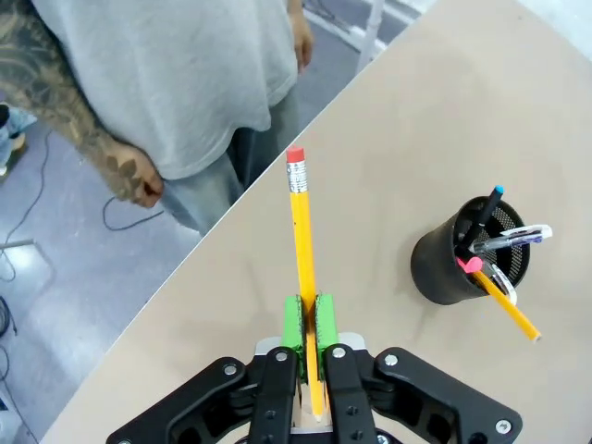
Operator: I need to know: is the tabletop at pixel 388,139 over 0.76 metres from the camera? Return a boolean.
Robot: False
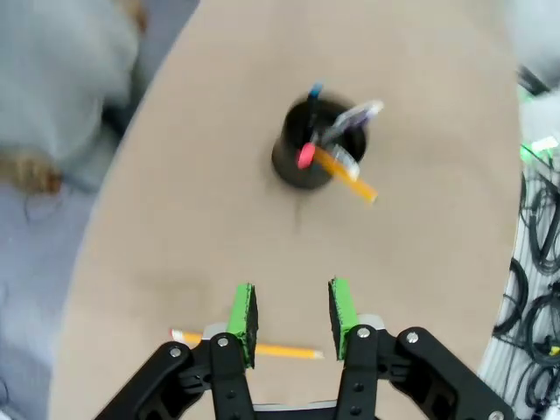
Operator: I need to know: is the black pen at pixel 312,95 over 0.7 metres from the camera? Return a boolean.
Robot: False
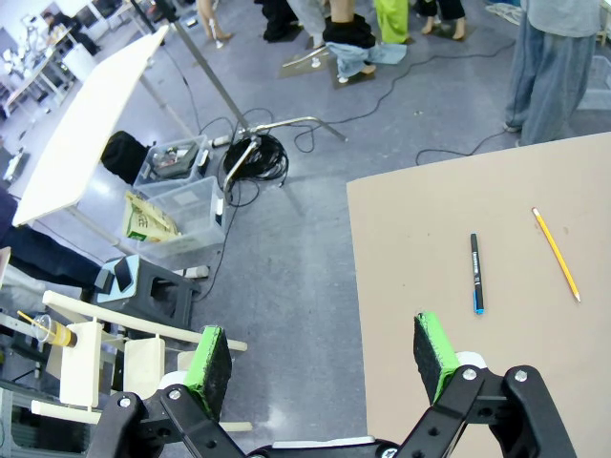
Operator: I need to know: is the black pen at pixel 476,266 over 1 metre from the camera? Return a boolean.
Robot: False
